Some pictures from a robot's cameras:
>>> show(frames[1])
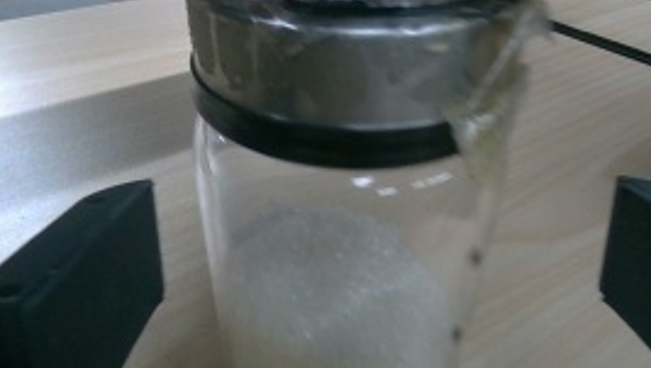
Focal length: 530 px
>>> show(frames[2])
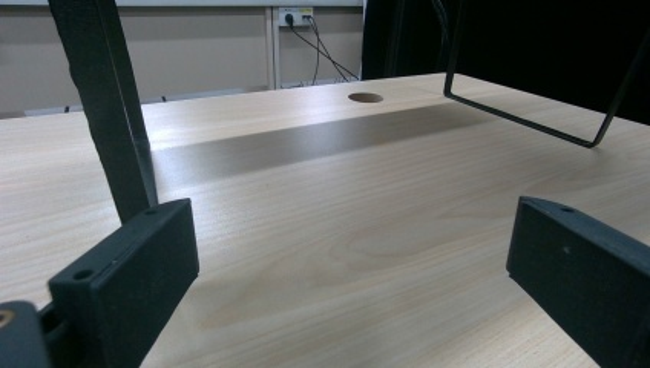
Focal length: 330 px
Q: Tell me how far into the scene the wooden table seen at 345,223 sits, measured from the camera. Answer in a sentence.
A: That's 0.270 m.
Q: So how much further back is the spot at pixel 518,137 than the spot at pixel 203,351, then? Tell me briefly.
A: About 0.272 m.
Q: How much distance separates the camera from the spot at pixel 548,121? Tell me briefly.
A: Roughly 0.495 m.
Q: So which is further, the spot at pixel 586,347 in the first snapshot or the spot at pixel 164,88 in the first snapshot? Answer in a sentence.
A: That would be the spot at pixel 164,88 in the first snapshot.
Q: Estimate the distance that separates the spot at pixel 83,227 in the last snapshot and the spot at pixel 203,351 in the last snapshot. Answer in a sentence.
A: I'd say 0.168 m.
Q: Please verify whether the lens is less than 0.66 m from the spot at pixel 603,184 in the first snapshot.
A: Yes
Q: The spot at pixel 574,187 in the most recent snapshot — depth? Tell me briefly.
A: Estimated at 0.326 m.
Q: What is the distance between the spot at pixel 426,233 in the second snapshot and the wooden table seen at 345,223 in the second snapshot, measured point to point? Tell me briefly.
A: 0.064 m or so.
